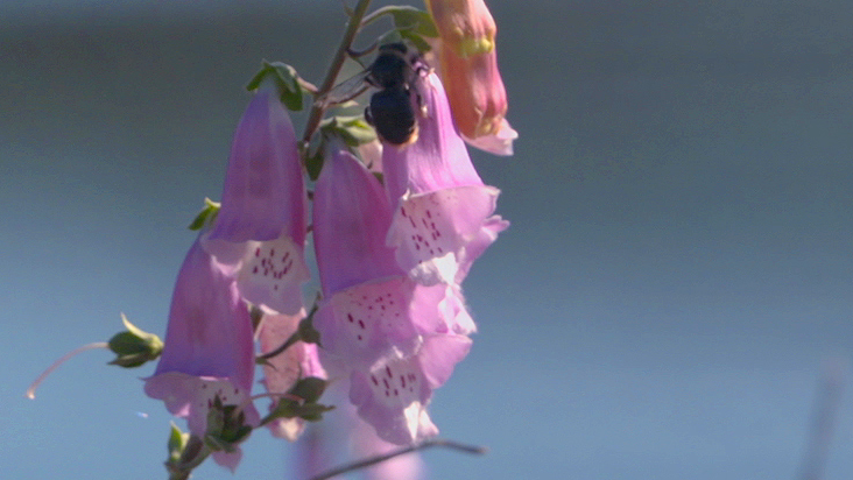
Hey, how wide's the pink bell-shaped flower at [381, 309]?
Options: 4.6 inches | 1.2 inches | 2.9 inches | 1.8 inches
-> 1.2 inches
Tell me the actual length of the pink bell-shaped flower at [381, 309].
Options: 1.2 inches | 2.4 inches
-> 2.4 inches
